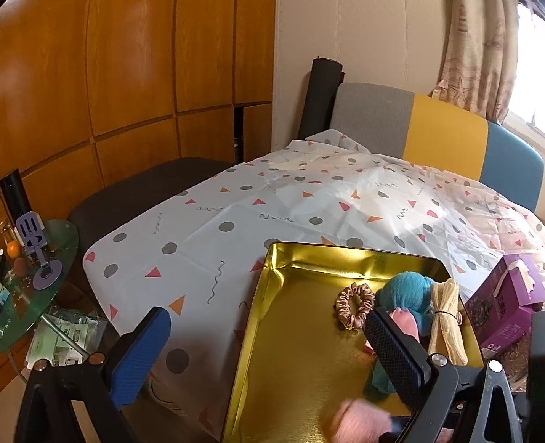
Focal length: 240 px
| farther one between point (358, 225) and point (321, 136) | point (321, 136) |
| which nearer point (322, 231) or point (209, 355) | point (209, 355) |
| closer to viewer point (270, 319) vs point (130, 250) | point (270, 319) |
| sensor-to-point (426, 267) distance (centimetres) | 30.9 |
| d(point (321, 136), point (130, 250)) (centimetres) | 97.8 |
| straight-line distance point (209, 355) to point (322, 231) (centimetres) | 30.3 |
